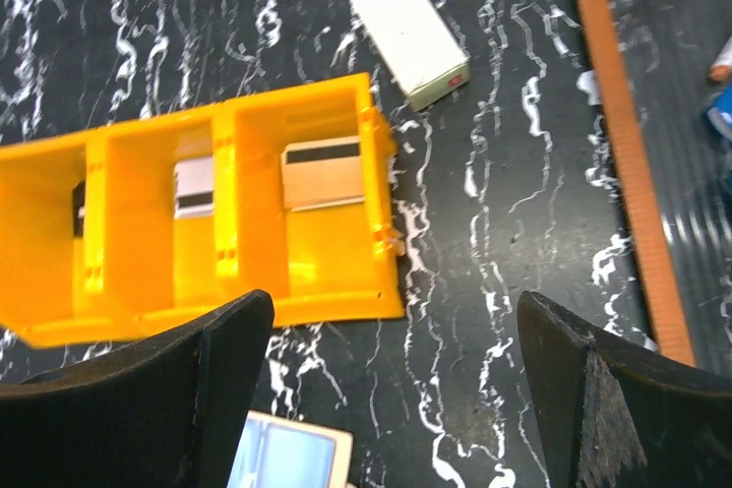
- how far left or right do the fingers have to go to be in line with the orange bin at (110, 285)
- My estimate is 237 millimetres to the left.
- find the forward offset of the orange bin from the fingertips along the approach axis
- Close to 125 millimetres.
